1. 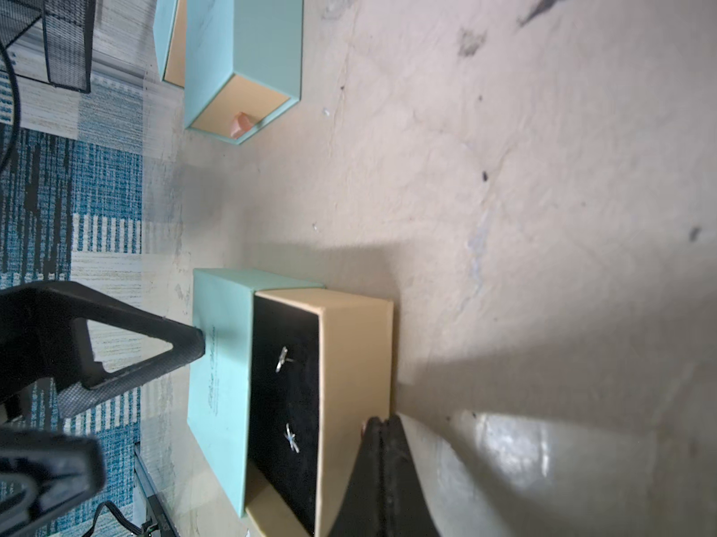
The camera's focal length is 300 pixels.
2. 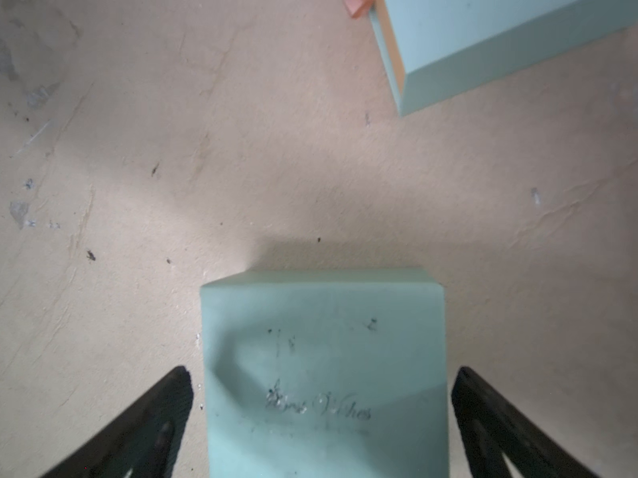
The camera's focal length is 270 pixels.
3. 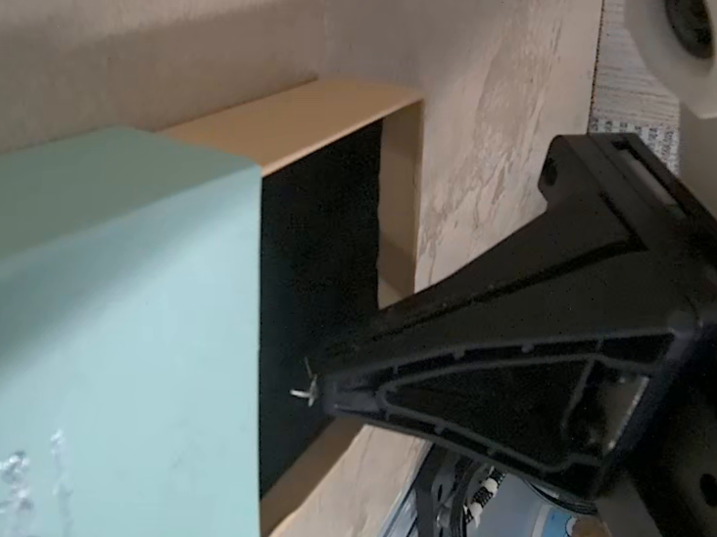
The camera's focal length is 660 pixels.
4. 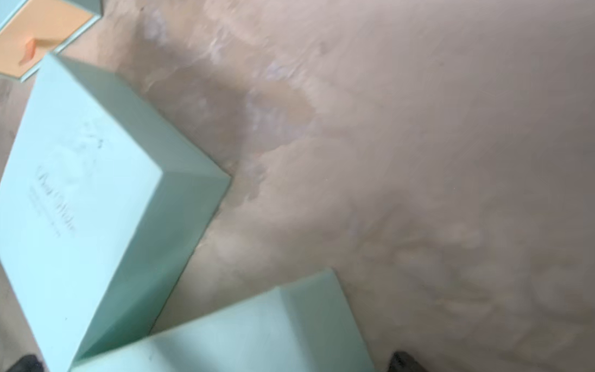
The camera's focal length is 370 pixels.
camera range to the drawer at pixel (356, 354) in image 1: 10.5 cm.
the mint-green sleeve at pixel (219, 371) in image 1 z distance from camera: 15.9 cm.
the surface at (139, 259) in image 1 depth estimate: 69.6 cm.
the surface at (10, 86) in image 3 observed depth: 10.5 cm.
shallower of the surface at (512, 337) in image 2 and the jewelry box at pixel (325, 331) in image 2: The jewelry box at pixel (325, 331) in image 2.
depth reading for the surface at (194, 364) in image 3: 10.5 cm.
